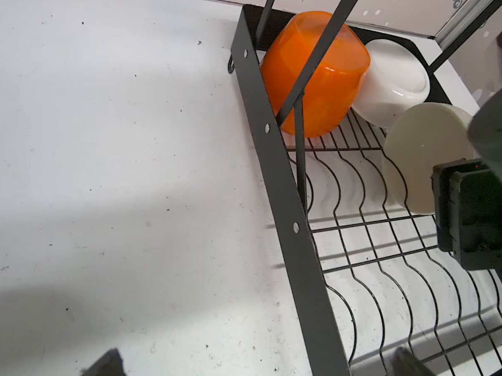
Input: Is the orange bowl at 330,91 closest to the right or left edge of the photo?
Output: right
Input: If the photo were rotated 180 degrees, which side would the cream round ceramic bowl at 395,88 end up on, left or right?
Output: left
